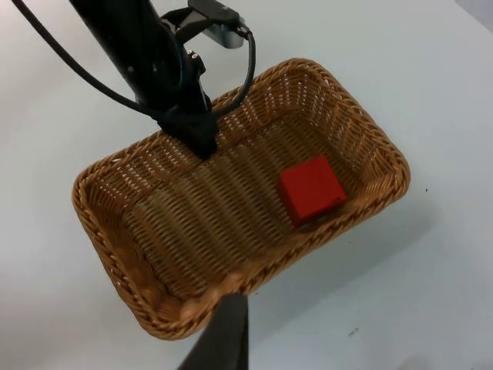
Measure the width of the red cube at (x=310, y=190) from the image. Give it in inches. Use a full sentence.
Width-wise, the red cube at (x=310, y=190) comes in at 2.2 in.
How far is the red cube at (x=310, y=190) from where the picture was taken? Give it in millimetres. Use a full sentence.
The red cube at (x=310, y=190) is at a depth of 444 mm.
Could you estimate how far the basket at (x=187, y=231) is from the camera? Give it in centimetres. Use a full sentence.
Relative to the camera, the basket at (x=187, y=231) sits at a depth of 48.8 cm.
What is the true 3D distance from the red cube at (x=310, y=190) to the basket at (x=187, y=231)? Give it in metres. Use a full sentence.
The direct distance between the red cube at (x=310, y=190) and the basket at (x=187, y=231) works out to 0.136 m.
